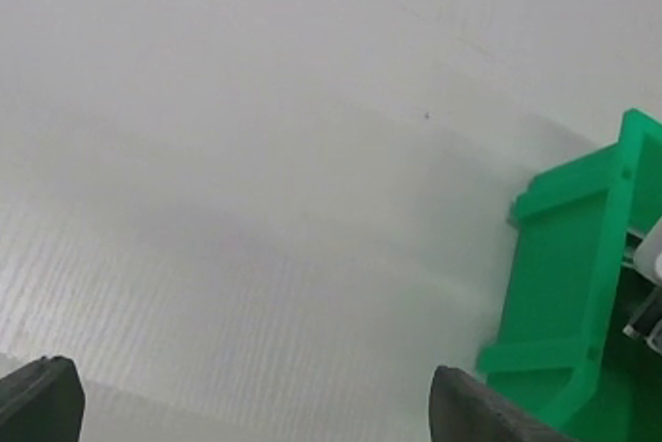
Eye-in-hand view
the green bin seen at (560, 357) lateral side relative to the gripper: right
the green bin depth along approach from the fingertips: 4.1 inches
